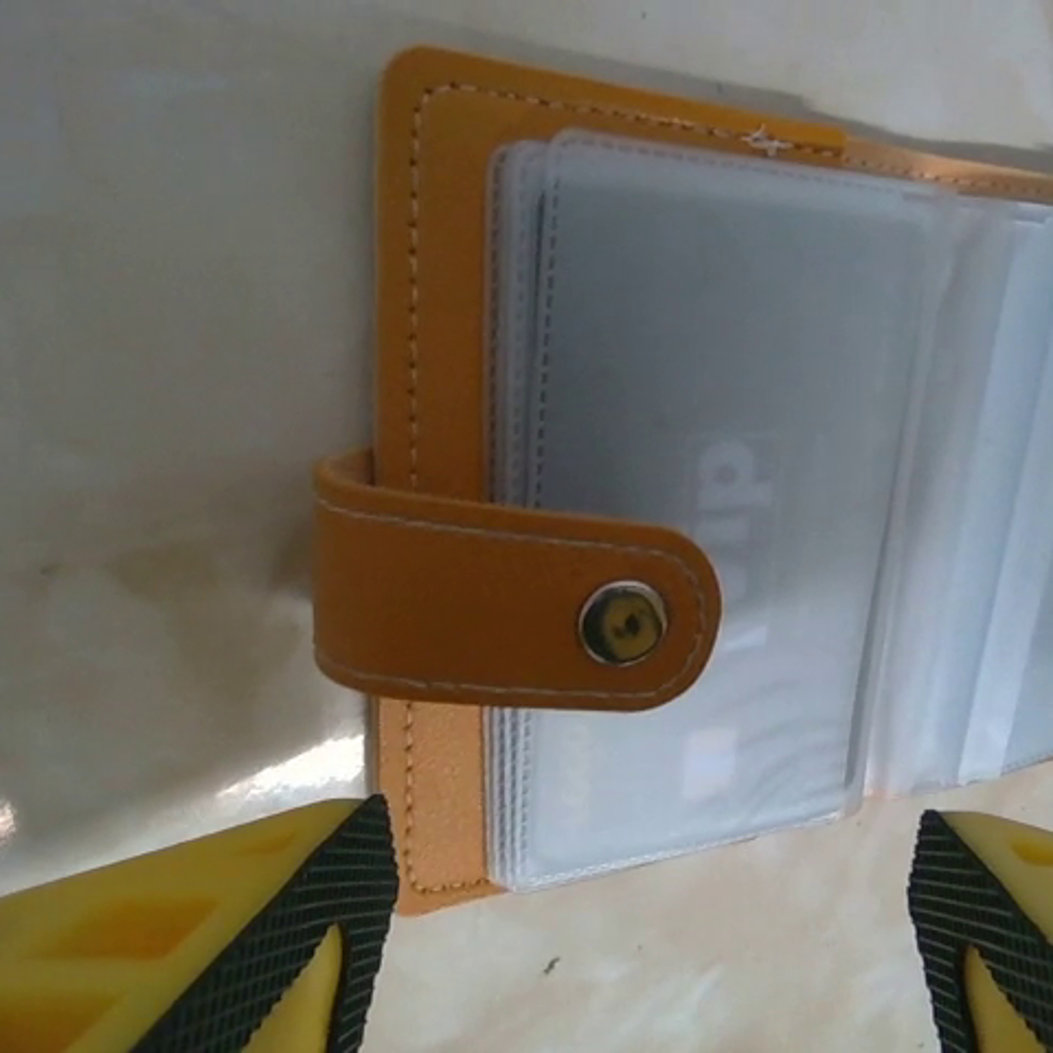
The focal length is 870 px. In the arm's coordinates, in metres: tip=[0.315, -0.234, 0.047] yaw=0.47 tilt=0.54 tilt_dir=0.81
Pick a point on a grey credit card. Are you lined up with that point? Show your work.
Grey credit card: at (729, 472)
Spot straight below the gripper: (570, 755)
Error right in the image ≈ 0.021 m
Error up in the image ≈ 0.035 m
Image right, in the arm's axes = (cos(yaw), sin(yaw)) = (cos(0.47), sin(0.47)) = (0.892, 0.453)
Image up, in the arm's axes = (-sin(yaw), cos(yaw)) = (-0.453, 0.892)
Move = error right × image right + error up × image up = 0.021 × (0.892, 0.453) + 0.035 × (-0.453, 0.892) = (0.003, 0.041) m
Goal = tip + move = (0.315, -0.234) + (0.003, 0.041) = (0.318, -0.193) m
Length of the move = √(0.003² + 0.041²) = 0.041 m
Lined up (within 0.02 m)? 0.041 ≥ 0.02, so no
